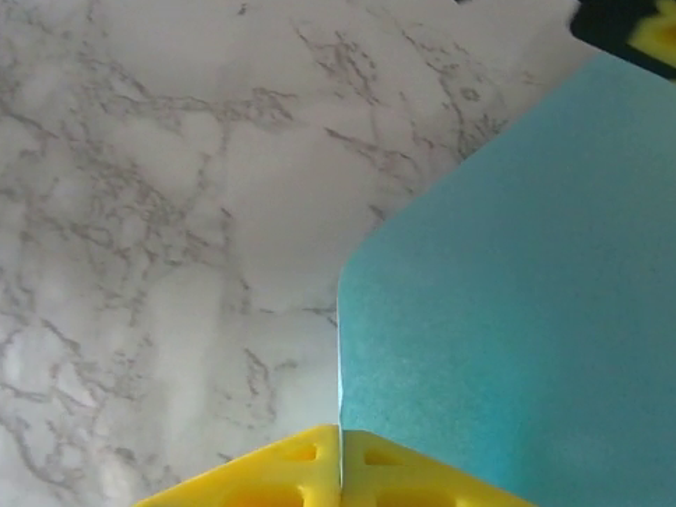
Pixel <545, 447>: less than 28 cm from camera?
yes
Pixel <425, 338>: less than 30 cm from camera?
yes
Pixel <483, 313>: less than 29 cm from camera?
yes
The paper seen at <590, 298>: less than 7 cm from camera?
no
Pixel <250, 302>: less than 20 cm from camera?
yes
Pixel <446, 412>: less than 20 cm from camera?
yes
